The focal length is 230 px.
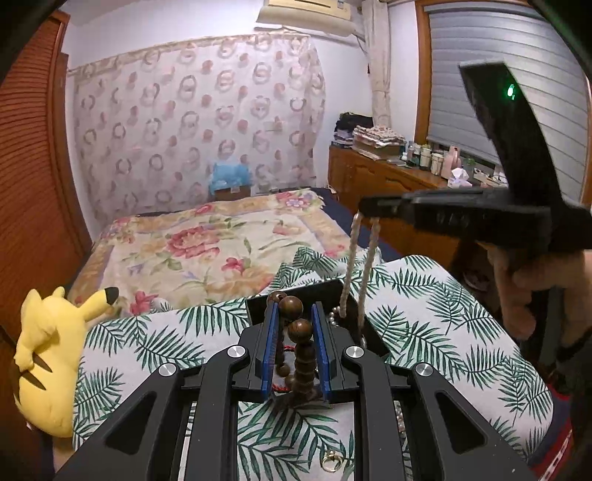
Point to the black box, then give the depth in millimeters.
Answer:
(333, 296), 306 millimeters

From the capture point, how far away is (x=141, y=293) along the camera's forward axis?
0.685 metres

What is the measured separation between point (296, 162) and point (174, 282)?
5.450 ft

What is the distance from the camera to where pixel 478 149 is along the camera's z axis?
1107mm

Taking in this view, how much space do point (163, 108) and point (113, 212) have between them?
41.06 inches

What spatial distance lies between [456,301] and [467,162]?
1.347 meters

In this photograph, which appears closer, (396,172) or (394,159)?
(396,172)

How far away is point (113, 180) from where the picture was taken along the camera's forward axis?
1456 mm

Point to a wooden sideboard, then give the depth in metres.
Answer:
(389, 181), 1.498 metres

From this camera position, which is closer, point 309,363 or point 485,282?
point 309,363

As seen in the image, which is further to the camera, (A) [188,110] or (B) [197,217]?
(A) [188,110]

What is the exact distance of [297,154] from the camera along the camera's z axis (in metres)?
1.993

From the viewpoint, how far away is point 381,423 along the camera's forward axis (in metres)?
0.046

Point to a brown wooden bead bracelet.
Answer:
(300, 335)

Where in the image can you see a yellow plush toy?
(48, 355)

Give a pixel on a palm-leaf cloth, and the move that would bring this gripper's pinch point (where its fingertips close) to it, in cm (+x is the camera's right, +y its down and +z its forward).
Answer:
(444, 333), offset (23.1, 9.2, 15.2)

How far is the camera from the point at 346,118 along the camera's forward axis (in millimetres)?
1818

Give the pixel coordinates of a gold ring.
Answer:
[331,461]

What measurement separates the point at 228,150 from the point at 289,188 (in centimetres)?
68.2

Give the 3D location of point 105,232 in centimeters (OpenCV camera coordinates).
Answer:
(-111.8, -11.2, 98.4)

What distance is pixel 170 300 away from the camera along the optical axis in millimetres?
670

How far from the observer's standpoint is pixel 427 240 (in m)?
1.280

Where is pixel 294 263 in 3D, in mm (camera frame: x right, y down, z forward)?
(-5, 38, 755)
